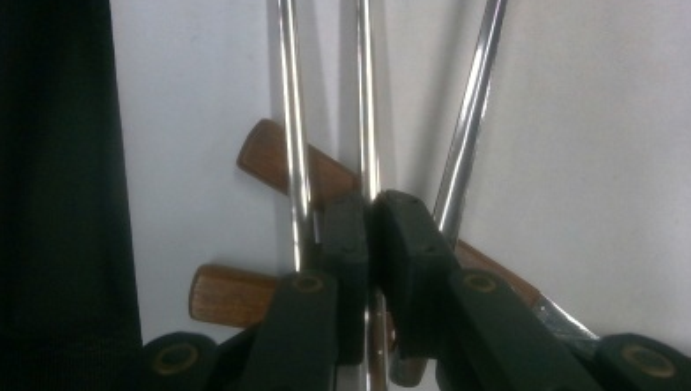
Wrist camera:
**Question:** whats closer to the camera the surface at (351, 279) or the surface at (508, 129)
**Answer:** surface at (351, 279)

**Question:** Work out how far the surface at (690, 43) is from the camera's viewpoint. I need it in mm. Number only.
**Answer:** 127

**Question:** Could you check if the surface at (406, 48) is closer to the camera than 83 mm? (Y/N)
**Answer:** N

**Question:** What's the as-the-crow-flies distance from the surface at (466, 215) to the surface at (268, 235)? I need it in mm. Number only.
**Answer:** 63

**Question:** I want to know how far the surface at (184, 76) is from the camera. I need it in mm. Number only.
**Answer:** 113

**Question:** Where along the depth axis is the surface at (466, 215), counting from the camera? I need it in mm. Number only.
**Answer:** 123

